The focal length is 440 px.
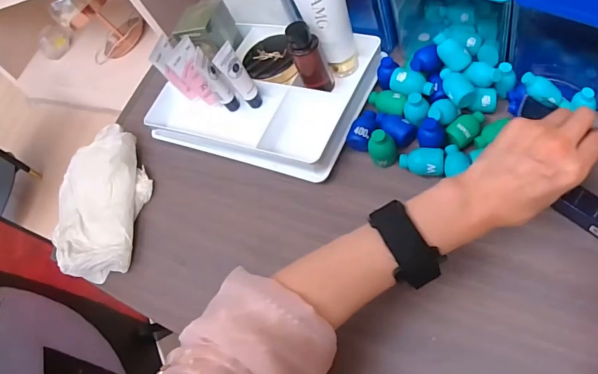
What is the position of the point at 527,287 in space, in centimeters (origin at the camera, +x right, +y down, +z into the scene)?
(19.3, 8.2, 32.7)

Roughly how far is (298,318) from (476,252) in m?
0.179

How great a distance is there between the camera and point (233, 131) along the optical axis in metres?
0.503

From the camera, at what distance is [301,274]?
28.6 cm

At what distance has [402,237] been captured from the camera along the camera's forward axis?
0.280 meters

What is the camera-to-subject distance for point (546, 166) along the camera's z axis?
0.833 ft

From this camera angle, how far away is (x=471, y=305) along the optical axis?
0.338 metres

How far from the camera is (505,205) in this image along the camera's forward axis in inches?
10.66

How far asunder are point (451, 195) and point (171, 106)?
403mm

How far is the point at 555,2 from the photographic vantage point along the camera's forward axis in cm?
31.7

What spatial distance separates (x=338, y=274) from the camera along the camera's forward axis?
0.279 meters

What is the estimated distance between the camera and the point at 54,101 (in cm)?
173.9

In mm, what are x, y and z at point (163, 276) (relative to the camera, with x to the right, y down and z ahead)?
(-153, 92, 463)

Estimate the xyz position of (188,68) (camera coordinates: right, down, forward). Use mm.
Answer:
(-127, -134, 469)

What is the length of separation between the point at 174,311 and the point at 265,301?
0.732ft
